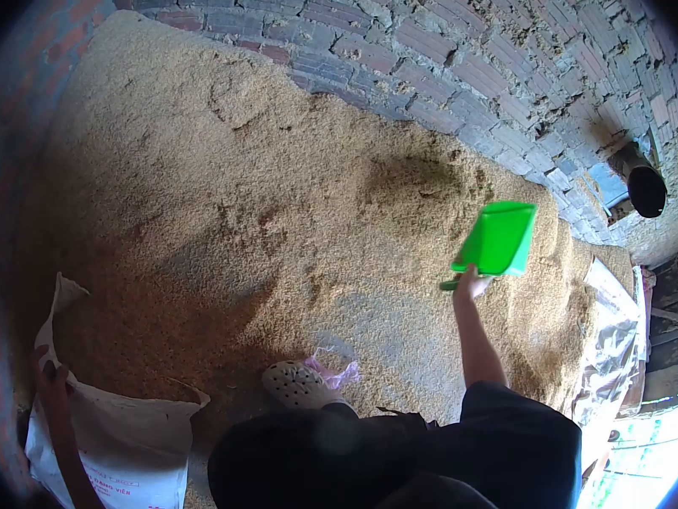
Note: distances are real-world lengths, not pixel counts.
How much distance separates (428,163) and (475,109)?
0.265m

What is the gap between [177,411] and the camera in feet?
1.201

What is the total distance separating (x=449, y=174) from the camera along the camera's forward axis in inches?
33.25

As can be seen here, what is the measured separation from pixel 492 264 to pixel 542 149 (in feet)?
1.738

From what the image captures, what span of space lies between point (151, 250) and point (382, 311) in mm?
699

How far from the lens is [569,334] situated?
99.4 centimetres

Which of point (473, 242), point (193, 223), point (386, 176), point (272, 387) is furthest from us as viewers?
point (386, 176)

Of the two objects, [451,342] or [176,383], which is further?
[451,342]

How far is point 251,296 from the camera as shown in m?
0.654

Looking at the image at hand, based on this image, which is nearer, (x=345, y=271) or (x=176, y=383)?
(x=176, y=383)

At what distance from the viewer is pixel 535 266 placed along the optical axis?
92.5cm

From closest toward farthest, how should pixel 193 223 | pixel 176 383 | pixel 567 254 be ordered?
pixel 176 383 → pixel 193 223 → pixel 567 254

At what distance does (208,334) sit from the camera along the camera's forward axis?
0.562 metres

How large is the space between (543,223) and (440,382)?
2.518 feet

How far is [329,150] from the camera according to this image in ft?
2.473

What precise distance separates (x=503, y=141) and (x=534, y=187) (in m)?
0.275

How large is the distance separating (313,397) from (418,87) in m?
0.878

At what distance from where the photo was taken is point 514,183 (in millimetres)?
830

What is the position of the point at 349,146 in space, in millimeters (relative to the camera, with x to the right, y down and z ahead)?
(33, -337, 766)

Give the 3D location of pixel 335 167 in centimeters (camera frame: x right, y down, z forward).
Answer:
(-1.2, -26.9, 77.6)

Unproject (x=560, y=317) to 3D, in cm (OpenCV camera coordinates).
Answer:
(123.1, 33.9, 101.9)

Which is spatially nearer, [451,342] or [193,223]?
[193,223]

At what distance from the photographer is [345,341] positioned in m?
0.689
